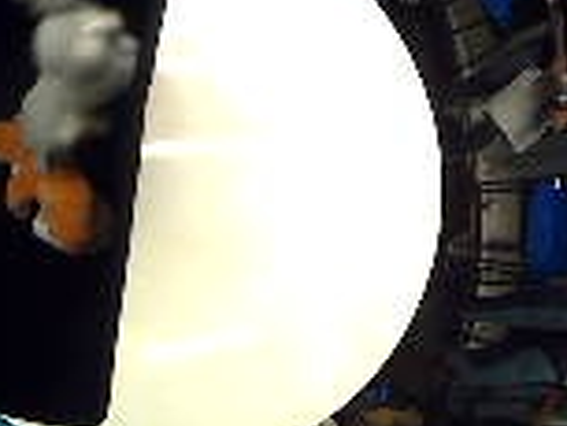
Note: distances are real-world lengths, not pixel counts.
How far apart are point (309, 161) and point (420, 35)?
2201 millimetres

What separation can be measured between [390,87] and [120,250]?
588 mm

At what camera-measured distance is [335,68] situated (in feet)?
1.50

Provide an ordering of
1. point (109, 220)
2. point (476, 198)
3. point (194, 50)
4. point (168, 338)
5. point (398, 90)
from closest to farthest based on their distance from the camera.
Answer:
point (109, 220)
point (194, 50)
point (168, 338)
point (398, 90)
point (476, 198)

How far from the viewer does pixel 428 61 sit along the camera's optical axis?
1871 millimetres

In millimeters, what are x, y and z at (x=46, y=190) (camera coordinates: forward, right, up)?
(208, -219, 2)

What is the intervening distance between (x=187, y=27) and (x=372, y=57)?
0.38 m

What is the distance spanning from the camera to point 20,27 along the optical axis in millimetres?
199

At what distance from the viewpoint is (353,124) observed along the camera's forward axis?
487 mm

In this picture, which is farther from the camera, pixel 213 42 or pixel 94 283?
pixel 213 42

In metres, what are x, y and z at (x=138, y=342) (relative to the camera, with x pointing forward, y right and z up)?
(0.350, -0.184, -0.190)

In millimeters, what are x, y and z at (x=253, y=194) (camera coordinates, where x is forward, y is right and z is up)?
(407, -43, 26)

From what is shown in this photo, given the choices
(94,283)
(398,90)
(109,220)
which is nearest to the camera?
(94,283)

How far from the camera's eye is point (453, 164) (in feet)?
6.51

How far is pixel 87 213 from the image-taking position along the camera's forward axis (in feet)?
0.76

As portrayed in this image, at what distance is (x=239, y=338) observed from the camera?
0.42 meters

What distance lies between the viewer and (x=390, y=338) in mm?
587

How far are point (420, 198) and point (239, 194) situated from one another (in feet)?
1.34

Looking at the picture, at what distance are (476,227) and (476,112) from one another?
94.6cm

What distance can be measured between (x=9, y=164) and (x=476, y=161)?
280.3cm

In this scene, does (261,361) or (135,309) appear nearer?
(135,309)

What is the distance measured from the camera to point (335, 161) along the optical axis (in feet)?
1.55
